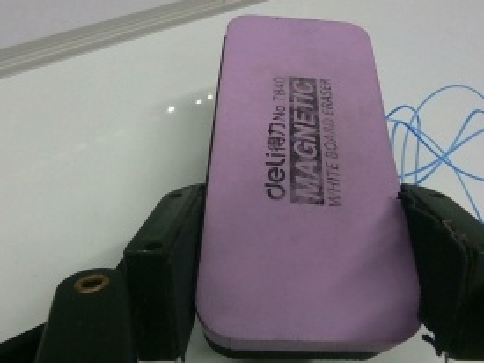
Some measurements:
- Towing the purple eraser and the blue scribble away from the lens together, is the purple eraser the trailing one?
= yes
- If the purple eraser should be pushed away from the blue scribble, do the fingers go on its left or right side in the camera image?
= right
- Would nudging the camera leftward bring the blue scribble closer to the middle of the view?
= no
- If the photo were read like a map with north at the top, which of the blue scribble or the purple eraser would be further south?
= the purple eraser
